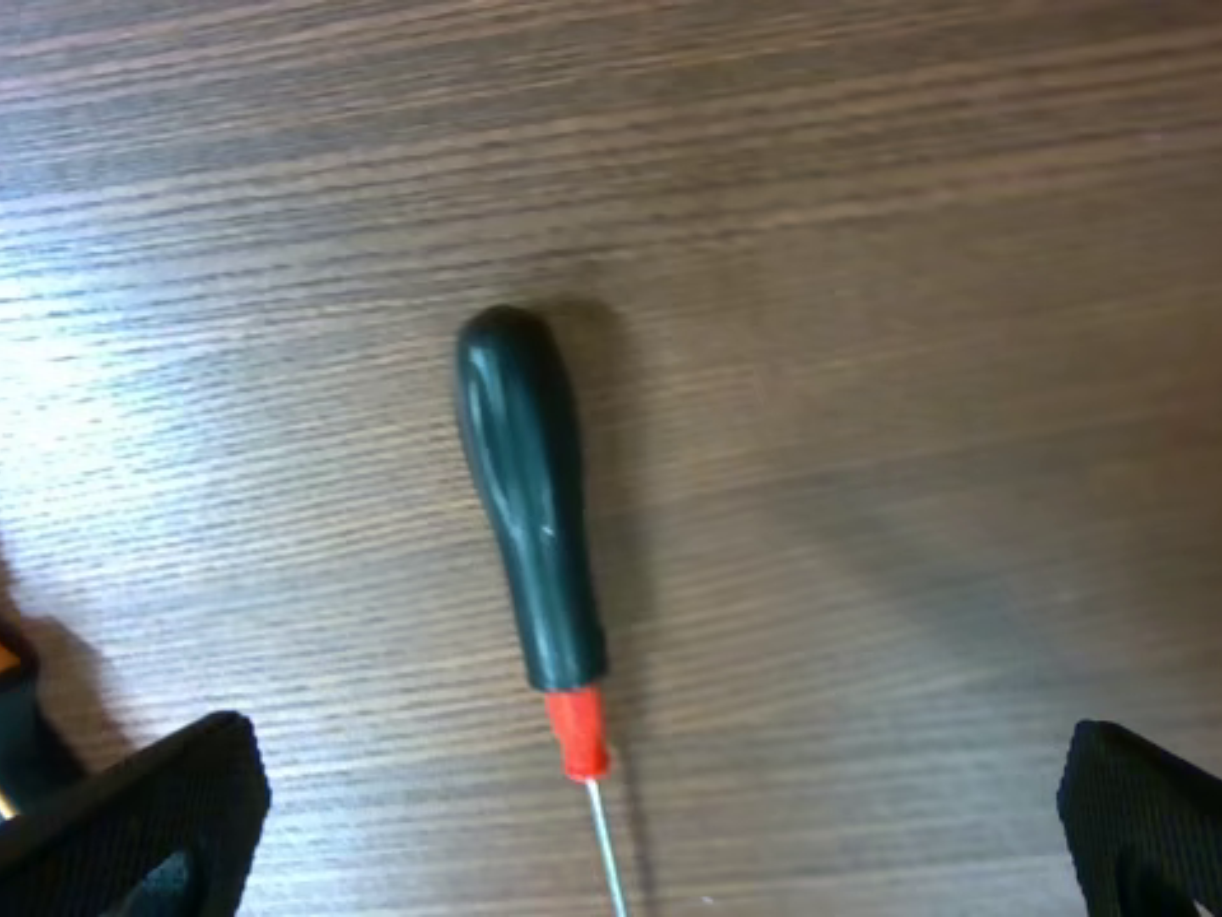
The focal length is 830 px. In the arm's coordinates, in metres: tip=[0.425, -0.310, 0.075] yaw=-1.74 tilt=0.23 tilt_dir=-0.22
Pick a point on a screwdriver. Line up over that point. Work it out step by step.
Screwdriver: pixel (515, 398)
Going straight down, the gripper lands at: (661, 538)
Gap right in the picture ~ -0.027 m
Gap up in the picture ~ 0.033 m
Picture right, in the arm's axes = (cos(yaw), sin(yaw)) = (cos(-1.74), sin(-1.74)) = (-0.168, -0.986)
Picture up, in the arm's axes = (-sin(yaw), cos(yaw)) = (0.986, -0.168)
Move = gap right * picture right + gap up * picture up = -0.027 * (-0.168, -0.986) + 0.033 * (0.986, -0.168) = (0.037, 0.021) m
Goal = tip + move = (0.425, -0.310) + (0.037, 0.021) = (0.462, -0.289) m
Distance to move = sqrt(0.037**2 + 0.021**2) = 0.043 m
Lined up already (within 0.02 m)? 0.043 >= 0.02, so no
